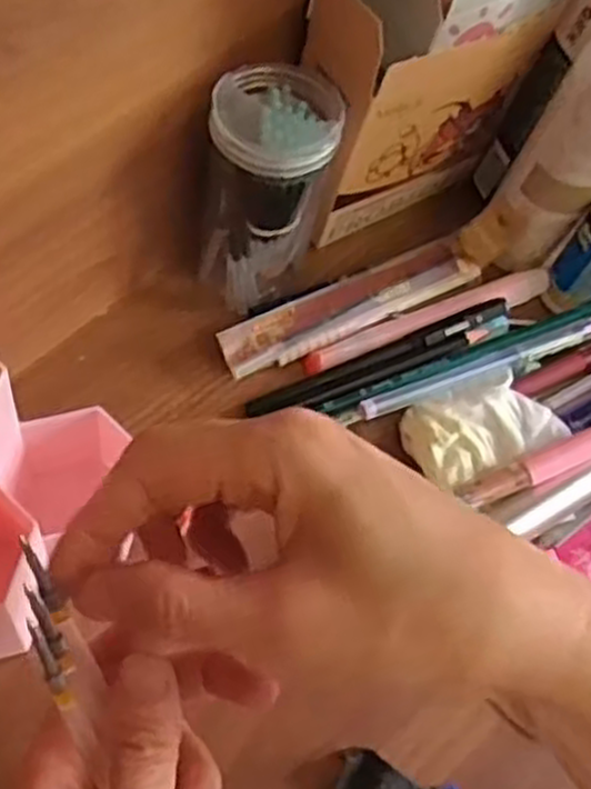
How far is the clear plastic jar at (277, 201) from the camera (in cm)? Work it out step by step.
Endpoints: (262, 63), (246, 314)
True size ≈ 11.9 cm
Size in pixels = √((262 − 246)² + (314 − 63)²) = 252 px
Focal length ≈ 880 px
Depth = focal length × true size ÷ size in pixels = 880 × 11.9 ÷ 252 = 41.6 cm
